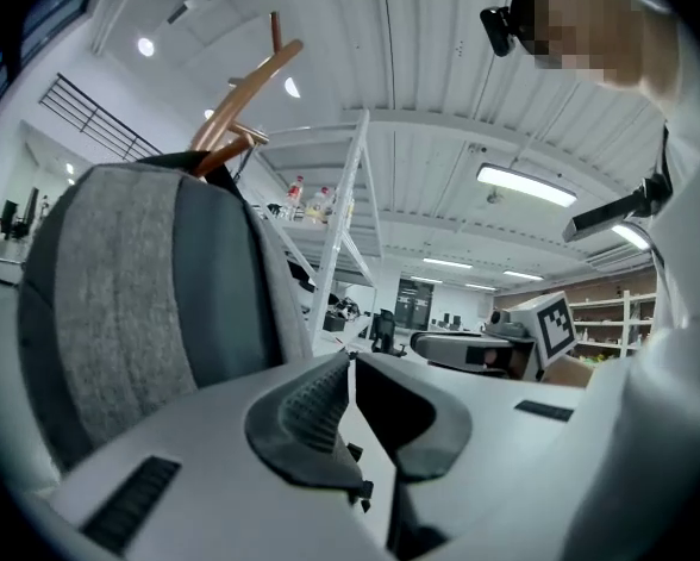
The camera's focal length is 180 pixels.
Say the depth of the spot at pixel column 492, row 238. Around 291.4 cm.
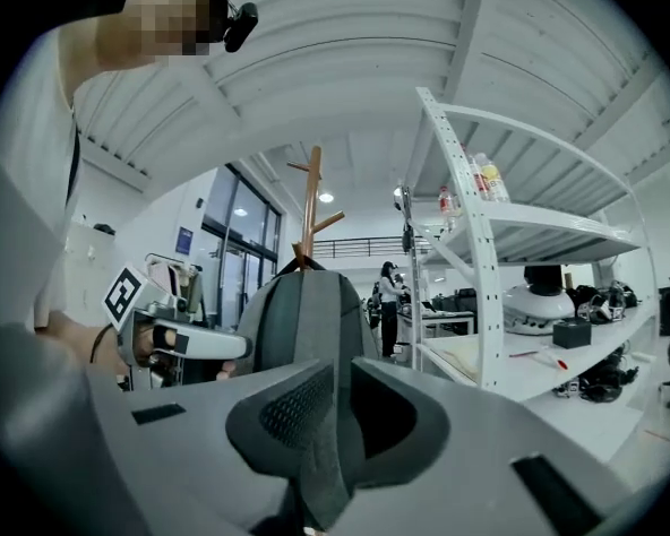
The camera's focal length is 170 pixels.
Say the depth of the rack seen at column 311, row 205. Around 45.5 cm.
